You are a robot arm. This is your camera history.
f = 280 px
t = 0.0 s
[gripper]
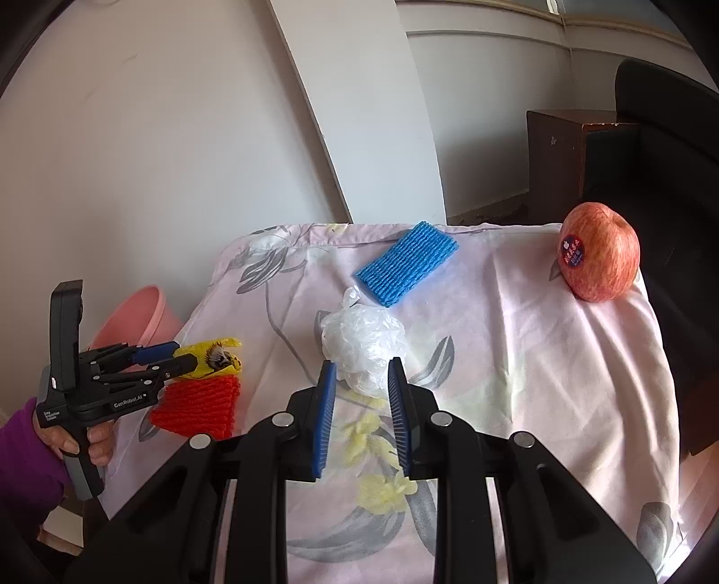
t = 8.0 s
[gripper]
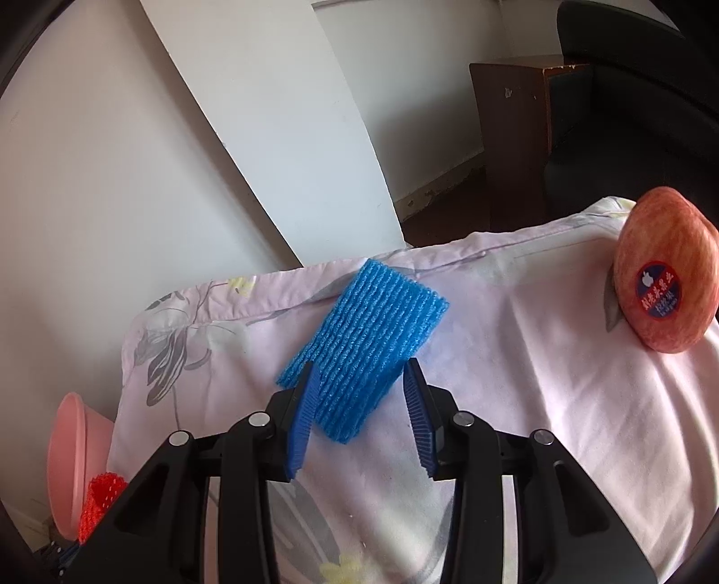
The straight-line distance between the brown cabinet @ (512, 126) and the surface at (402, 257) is 0.535 m.
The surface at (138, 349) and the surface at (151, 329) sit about 0.034 m from each other.
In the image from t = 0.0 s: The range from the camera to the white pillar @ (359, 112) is 0.541 m.
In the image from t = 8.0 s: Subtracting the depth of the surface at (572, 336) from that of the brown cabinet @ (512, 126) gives 0.342 m.
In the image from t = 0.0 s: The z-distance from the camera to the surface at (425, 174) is 0.683 m.
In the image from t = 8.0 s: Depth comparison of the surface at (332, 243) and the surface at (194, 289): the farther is the surface at (332, 243).
